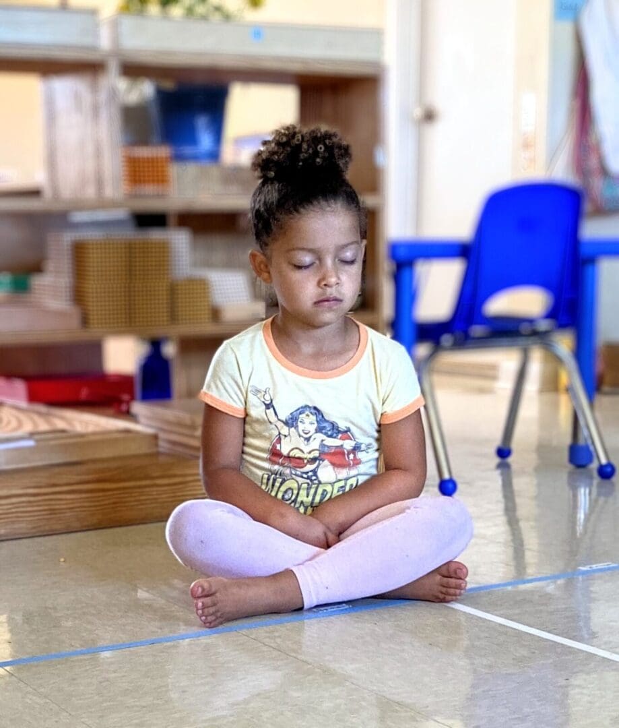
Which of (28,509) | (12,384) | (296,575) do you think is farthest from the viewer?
(12,384)

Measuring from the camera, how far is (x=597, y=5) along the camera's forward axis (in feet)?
15.3

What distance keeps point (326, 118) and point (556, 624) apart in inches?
98.5

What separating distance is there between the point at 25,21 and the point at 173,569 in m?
1.78

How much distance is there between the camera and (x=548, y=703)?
1.39 meters

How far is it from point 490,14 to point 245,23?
6.47 ft

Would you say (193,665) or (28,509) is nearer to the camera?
(193,665)

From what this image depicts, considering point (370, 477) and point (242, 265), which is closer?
point (370, 477)

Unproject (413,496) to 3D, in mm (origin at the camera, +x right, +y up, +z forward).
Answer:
(162, -206, 1907)

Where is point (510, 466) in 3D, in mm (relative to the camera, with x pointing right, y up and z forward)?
(494, -251, 3020)

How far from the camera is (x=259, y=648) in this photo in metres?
1.59

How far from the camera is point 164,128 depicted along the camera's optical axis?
12.6 ft

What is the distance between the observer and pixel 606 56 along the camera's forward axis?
4660 mm

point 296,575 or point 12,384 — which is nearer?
point 296,575

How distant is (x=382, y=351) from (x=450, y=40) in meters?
3.78

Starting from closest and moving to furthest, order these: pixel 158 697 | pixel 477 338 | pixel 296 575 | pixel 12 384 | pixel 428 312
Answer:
pixel 158 697, pixel 296 575, pixel 477 338, pixel 12 384, pixel 428 312

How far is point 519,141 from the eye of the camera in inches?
193

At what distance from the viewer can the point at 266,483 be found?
1910mm

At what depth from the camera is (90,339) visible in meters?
3.41

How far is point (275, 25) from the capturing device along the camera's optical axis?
3.50m

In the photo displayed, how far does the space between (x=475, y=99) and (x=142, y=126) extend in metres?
1.84

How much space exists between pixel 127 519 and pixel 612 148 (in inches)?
117

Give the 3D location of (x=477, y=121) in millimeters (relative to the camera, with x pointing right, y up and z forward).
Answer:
(719, 1038, 5262)
